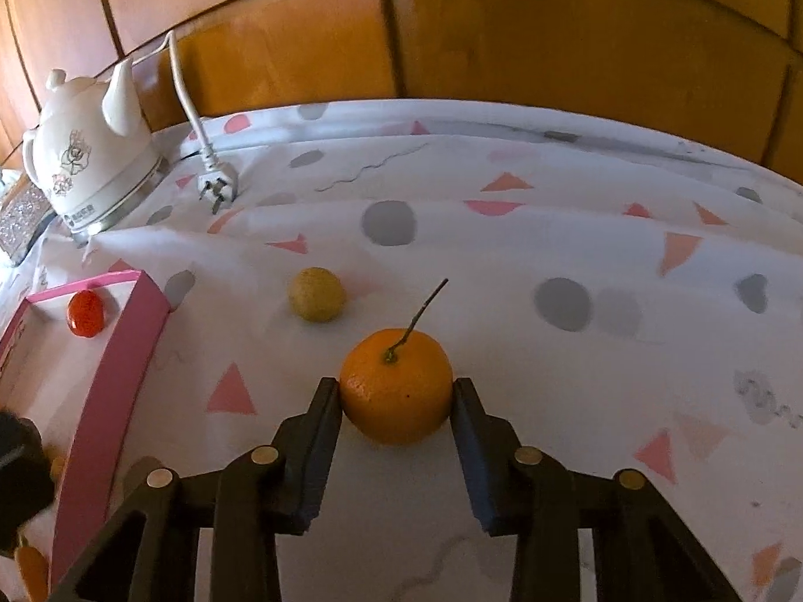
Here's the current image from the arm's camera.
Question: the small tan ball, width
Answer: I'd say 1.1 inches.

Question: Compute the depth of the tray in camera coordinates.
Answer: 4.9 inches from the camera.

Question: Straight-line distance, the stemmed orange at column 395, row 384 to the tray at column 106, row 380?
Answer: It's about 5.4 inches.

Question: distance camera the small tan ball
Answer: The small tan ball sits about 6.2 inches away.

Question: Tell me the distance from the camera to the cloth.
Answer: That's 6.5 inches.

